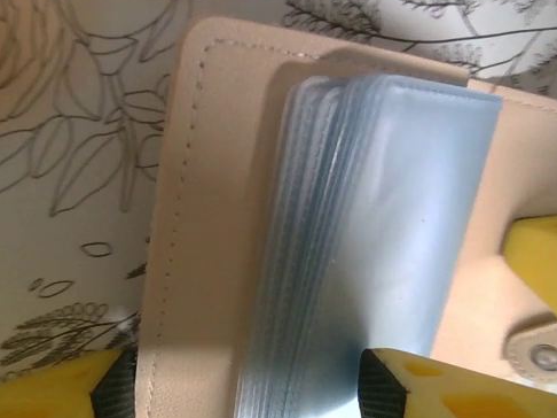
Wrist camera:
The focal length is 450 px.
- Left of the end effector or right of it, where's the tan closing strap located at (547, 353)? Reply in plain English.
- Right for the tan closing strap located at (547, 353).
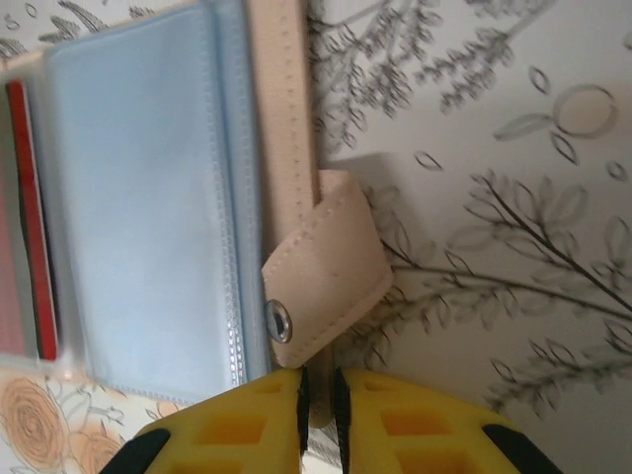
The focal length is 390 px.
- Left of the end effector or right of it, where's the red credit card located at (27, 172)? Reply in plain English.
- Left for the red credit card located at (27, 172).
